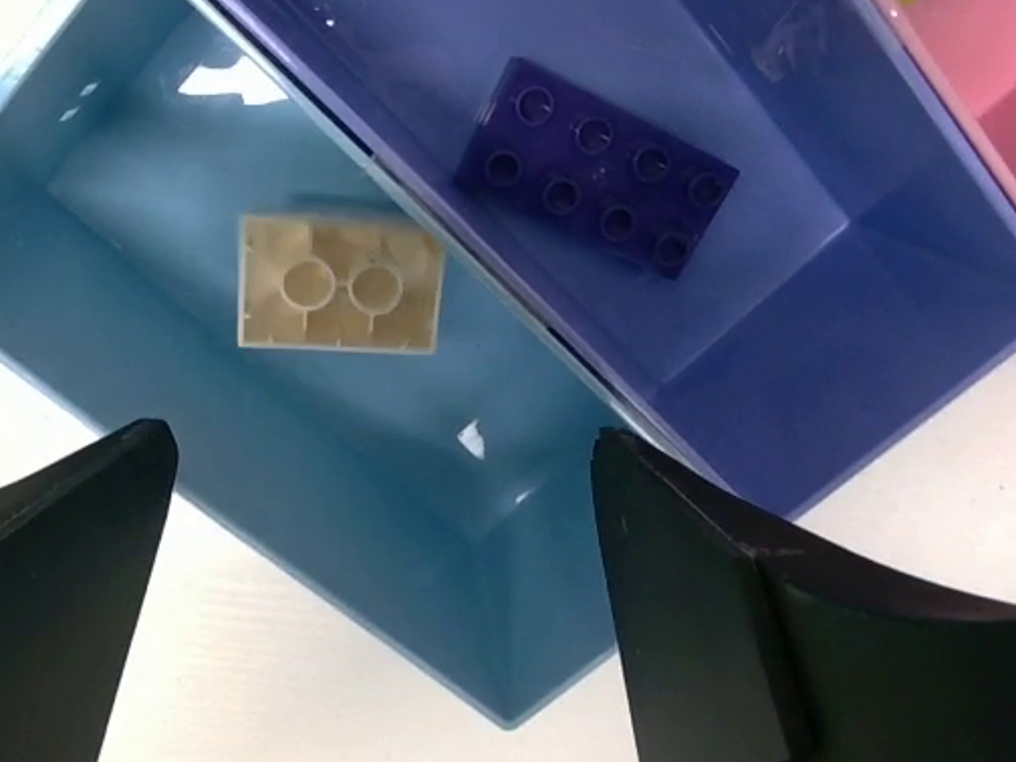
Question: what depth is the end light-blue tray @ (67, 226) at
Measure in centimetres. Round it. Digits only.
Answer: 19

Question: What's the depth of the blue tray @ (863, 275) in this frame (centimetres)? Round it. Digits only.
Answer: 19

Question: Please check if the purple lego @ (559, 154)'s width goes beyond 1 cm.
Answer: Yep

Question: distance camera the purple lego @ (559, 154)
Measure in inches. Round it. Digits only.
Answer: 8

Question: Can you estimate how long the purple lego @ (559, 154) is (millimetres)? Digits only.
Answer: 64

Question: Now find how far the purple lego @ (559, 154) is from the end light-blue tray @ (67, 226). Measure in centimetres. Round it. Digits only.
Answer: 12

